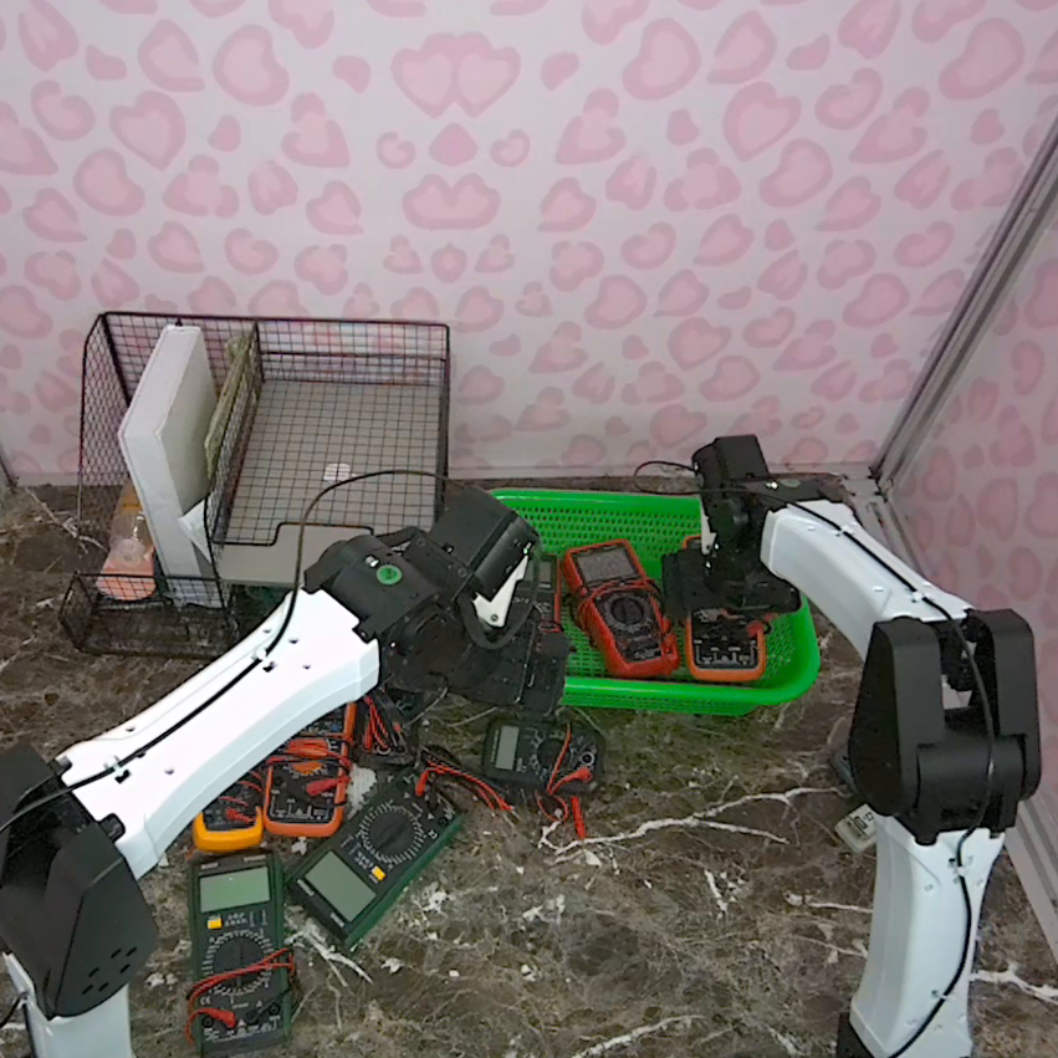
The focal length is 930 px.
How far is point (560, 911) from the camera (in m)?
0.874
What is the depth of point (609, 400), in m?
1.188
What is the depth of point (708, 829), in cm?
92.3
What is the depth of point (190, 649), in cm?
104.9
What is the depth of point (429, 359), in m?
1.081
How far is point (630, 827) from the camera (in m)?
0.922
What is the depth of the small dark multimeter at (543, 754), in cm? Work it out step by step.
Opposite edges: (482, 744), (604, 765)
True span ≈ 12.3 cm
Span in pixels = sqrt((604 - 482)^2 + (765 - 744)^2) = 124 px
Depth = focal length * true span / span in pixels = 930 * 12.3 / 124 = 92.2 cm
